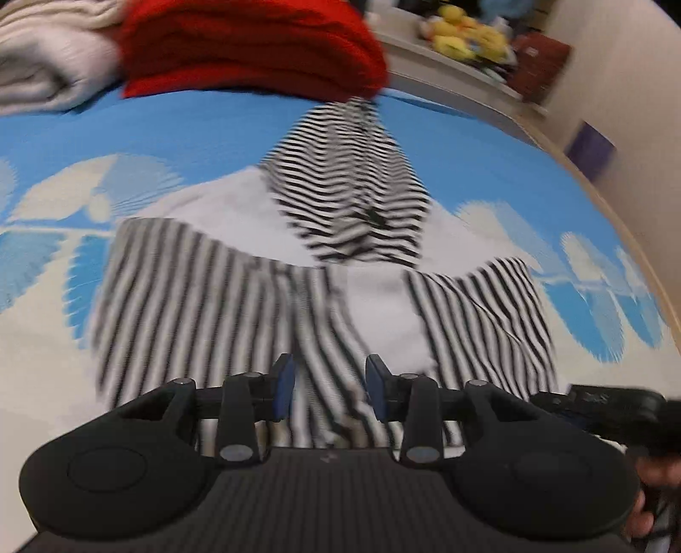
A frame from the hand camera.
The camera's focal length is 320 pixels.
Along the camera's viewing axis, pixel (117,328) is 21.0 centimeters out.
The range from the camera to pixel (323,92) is 57.4 centimeters.
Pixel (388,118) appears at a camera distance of 62.9 centimeters.
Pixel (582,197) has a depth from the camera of 80.8 centimeters.
